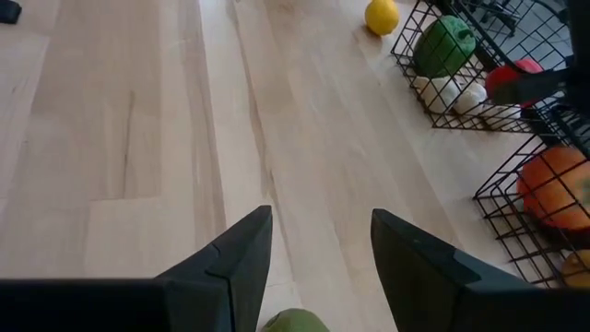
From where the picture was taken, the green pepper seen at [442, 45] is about 0.426 metres away.
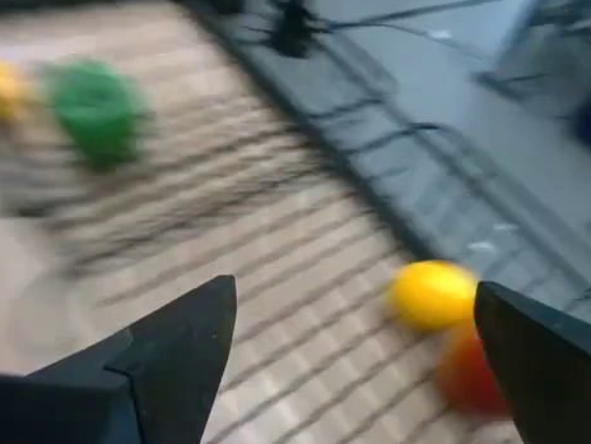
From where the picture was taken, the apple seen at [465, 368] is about 0.259 metres away.
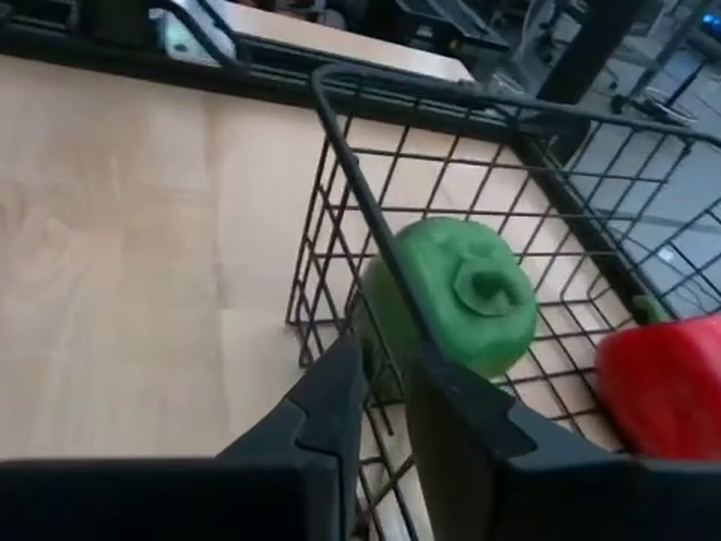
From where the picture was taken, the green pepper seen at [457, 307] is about 0.201 metres away.
